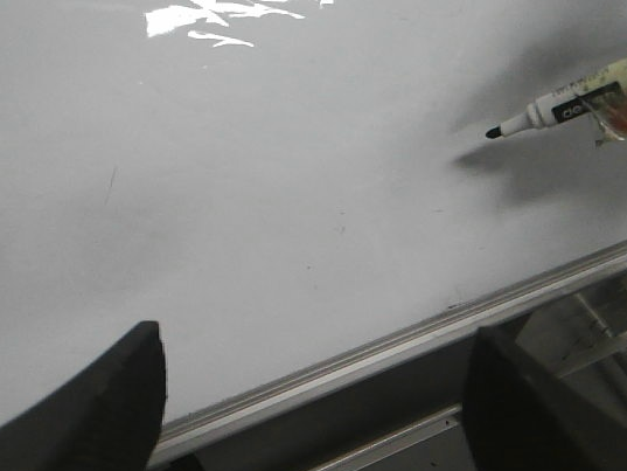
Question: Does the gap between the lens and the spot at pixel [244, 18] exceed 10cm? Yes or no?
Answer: yes

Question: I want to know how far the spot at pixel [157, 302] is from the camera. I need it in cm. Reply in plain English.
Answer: In camera coordinates, the spot at pixel [157, 302] has a depth of 27.1cm.

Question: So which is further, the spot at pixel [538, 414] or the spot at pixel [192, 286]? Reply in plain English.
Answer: Of the spot at pixel [538, 414] and the spot at pixel [192, 286], the one farther from the camera is the spot at pixel [192, 286].

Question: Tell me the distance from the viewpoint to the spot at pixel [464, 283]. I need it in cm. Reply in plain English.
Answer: Judging by eye, the spot at pixel [464, 283] is 32.0cm from the camera.

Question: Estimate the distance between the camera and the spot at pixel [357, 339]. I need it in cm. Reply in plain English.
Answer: The camera's distance to the spot at pixel [357, 339] comes out to 31.1cm.

